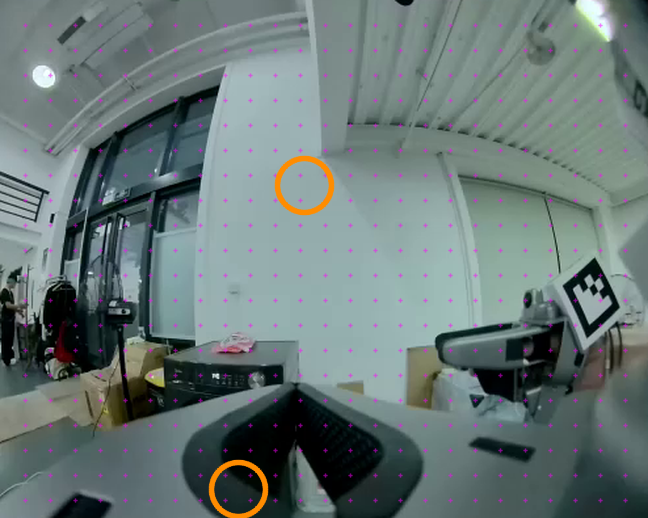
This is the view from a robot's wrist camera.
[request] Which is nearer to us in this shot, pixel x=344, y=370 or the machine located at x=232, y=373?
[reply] machine located at x=232, y=373
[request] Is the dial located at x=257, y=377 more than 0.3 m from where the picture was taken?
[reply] Yes
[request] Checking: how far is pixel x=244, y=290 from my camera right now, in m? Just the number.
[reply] 1.47
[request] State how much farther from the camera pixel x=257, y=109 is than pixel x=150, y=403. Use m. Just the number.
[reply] 0.83
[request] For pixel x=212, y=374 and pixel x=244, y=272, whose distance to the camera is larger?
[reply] pixel x=244, y=272
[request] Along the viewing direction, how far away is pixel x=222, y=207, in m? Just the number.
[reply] 1.61
